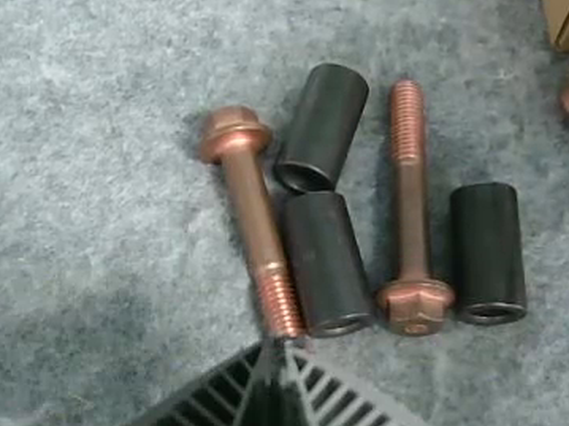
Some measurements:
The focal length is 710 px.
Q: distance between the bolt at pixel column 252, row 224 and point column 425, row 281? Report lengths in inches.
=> My estimate is 1.8 inches.
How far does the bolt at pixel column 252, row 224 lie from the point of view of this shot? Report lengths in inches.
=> Close to 7.3 inches.
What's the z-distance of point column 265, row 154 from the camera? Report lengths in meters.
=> Close to 0.202 meters.
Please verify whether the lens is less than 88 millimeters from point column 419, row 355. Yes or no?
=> no
